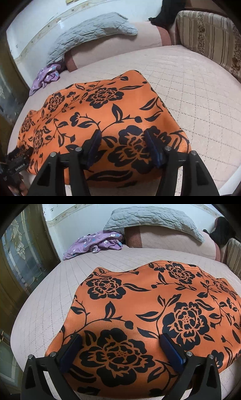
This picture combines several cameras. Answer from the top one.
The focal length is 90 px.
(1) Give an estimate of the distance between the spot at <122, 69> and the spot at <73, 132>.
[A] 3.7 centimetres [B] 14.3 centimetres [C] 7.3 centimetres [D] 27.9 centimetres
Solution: [D] 27.9 centimetres
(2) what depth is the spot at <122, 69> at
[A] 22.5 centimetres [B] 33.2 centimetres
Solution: [B] 33.2 centimetres
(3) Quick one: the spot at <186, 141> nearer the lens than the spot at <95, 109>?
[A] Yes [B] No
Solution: [A] Yes
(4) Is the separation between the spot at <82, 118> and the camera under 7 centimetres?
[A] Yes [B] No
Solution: [B] No
